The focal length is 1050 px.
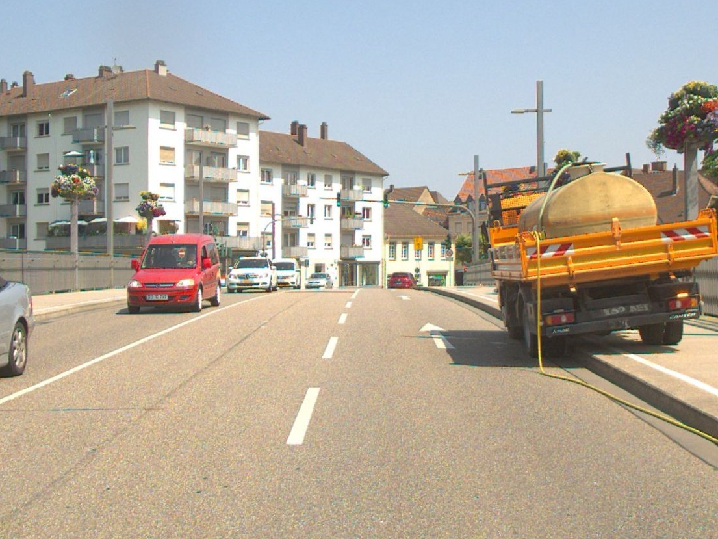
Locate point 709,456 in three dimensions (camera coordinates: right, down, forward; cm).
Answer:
(251, 127, 765)

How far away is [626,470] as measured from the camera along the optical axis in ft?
23.4

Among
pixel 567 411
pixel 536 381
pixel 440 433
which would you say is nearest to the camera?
pixel 440 433

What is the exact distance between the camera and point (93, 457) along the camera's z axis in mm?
7233

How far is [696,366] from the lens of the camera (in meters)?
11.5

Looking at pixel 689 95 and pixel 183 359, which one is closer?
pixel 183 359

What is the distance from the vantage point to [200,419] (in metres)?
8.96

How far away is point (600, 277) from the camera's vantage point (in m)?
13.2

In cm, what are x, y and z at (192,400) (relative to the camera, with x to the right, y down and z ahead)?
(-157, 117, 986)

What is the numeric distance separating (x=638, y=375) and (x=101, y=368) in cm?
617

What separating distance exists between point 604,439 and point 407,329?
10.2 m

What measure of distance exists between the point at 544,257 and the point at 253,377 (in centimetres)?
383

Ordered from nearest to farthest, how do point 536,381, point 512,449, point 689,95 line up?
point 512,449
point 536,381
point 689,95

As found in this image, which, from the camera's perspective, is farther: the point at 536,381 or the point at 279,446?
the point at 536,381

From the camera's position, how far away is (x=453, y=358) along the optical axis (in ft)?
45.2

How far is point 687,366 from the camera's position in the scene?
11.5 metres

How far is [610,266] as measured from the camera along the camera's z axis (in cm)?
1283

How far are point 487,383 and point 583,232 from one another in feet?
9.60

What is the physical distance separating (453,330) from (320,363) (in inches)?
221

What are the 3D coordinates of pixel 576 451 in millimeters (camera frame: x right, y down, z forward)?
(1573, 1257, 7726)

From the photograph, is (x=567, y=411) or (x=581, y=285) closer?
(x=567, y=411)

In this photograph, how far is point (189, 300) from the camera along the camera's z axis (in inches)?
928

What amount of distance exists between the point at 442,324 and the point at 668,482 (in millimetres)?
13112
